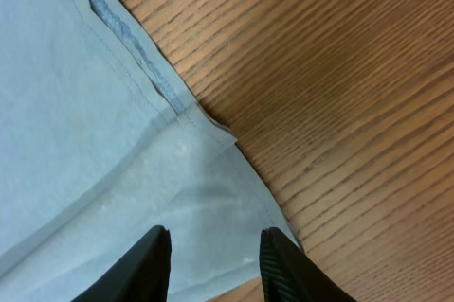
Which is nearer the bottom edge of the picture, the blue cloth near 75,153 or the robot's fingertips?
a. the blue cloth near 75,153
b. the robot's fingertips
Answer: b
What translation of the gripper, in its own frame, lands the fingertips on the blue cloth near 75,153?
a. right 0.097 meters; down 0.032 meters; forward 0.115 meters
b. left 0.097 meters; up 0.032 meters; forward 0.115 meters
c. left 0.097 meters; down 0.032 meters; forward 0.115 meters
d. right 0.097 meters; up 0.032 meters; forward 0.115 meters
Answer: c
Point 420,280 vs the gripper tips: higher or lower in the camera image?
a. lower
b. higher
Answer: a
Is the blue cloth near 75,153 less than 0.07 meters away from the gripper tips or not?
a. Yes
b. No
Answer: b
